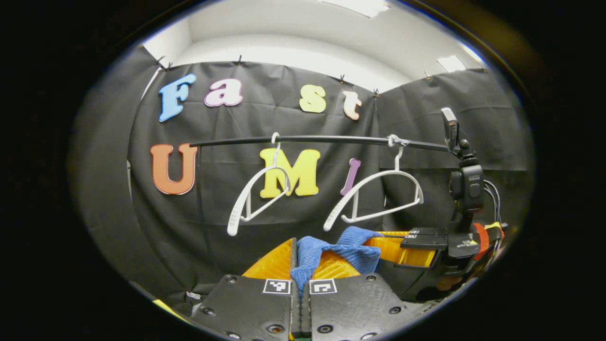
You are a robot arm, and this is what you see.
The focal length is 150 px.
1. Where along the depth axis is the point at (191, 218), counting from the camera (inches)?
21.3
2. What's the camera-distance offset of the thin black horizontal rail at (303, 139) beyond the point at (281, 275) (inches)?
9.5
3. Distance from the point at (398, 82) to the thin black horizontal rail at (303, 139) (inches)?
60.0
